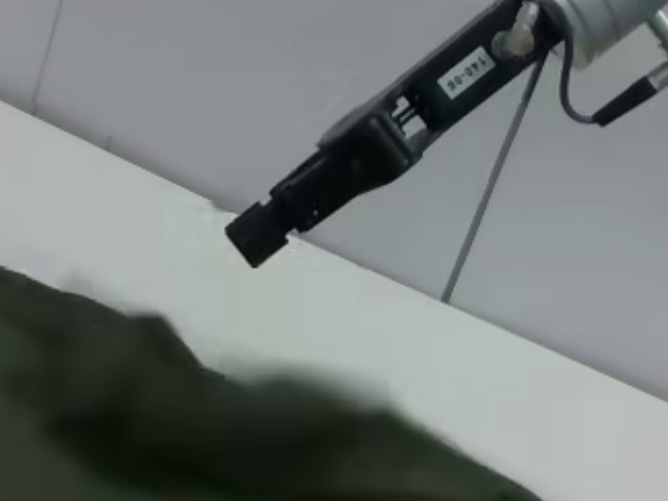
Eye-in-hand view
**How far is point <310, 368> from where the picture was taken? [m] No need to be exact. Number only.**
0.70

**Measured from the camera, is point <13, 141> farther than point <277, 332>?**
Yes

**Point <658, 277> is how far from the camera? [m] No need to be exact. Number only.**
0.86

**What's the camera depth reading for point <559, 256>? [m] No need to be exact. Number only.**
0.88

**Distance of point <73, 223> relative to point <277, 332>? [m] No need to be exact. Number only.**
0.16

